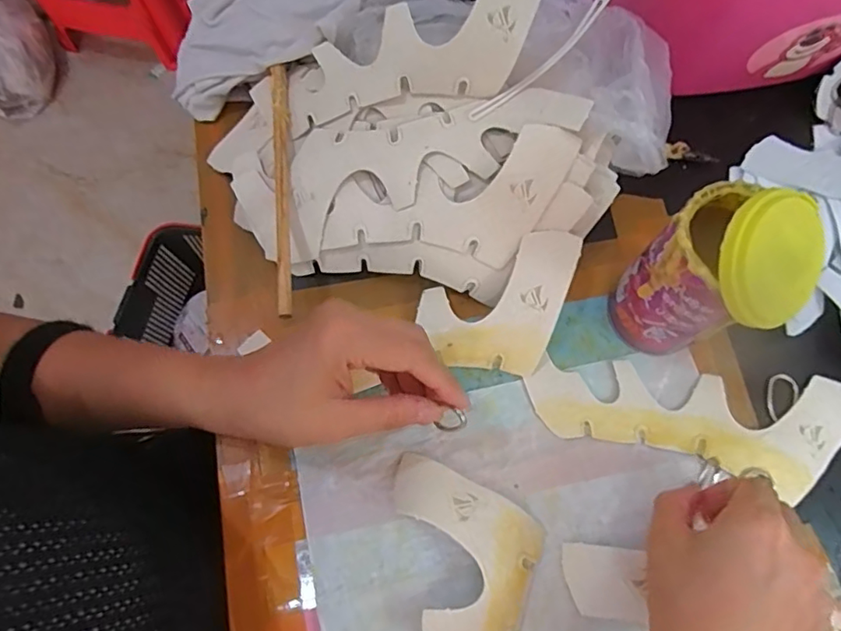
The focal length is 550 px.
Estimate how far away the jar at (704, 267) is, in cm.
31.6
